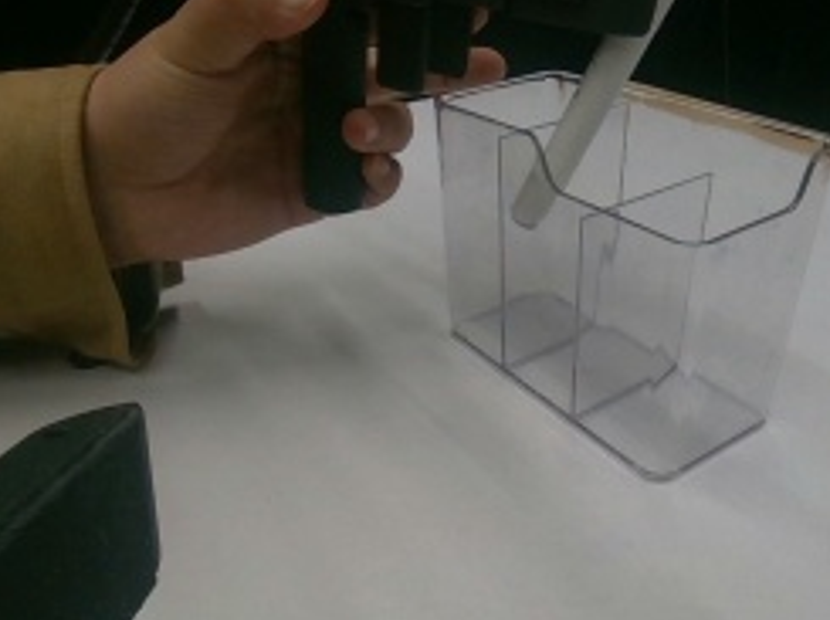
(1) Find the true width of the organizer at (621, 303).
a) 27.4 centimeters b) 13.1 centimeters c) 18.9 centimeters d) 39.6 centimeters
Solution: b
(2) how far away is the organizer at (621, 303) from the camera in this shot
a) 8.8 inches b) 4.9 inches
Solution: a
